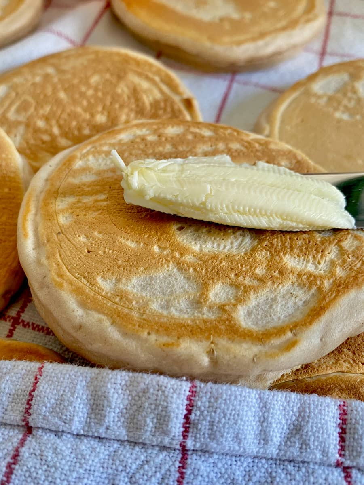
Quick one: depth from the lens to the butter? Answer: 15.3 cm
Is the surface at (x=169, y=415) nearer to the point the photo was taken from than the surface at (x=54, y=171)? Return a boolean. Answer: true
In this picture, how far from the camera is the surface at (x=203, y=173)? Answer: 15.6 cm
